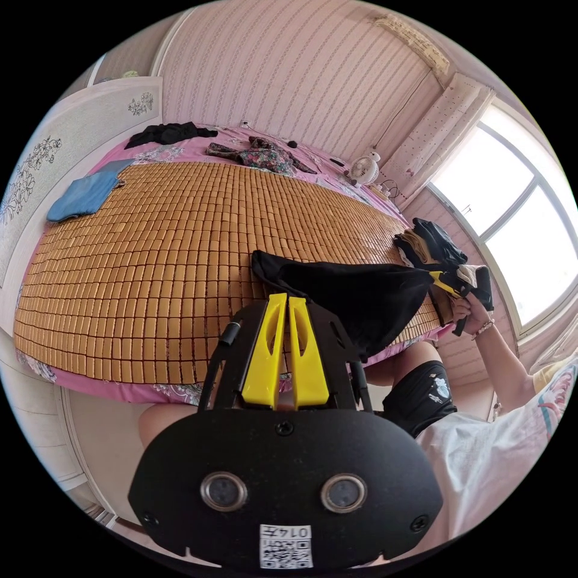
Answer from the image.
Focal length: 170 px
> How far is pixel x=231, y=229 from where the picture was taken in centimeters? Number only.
43.4
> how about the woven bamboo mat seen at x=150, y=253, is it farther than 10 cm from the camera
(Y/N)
Y
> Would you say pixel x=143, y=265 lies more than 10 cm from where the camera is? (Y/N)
Y
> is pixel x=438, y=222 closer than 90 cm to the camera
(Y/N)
N
